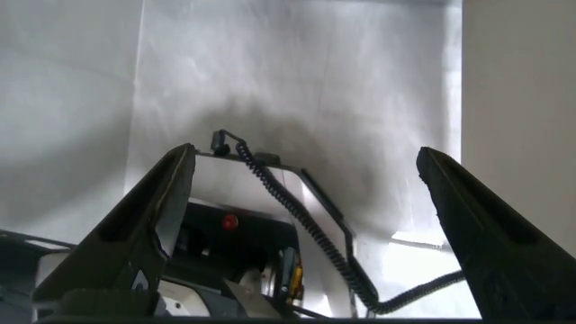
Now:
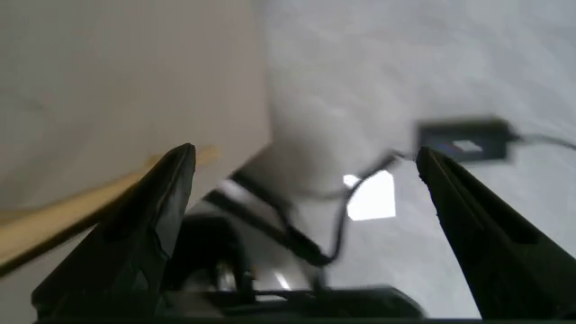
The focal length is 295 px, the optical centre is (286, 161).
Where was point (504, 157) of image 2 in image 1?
out of view
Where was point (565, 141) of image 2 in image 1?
out of view
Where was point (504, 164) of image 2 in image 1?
out of view
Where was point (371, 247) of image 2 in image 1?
out of view
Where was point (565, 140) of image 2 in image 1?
out of view
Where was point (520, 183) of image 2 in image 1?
out of view
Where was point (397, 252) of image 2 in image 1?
out of view
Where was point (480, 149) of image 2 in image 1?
out of view
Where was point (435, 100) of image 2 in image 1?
out of view
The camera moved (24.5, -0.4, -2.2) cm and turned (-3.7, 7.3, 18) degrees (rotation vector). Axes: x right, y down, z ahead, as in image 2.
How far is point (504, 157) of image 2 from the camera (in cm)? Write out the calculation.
In image 1: out of view, so can't triangulate
Depth ≈ 71.9 cm
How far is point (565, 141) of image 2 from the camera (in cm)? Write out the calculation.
In image 1: out of view, so can't triangulate
Depth ≈ 72.8 cm
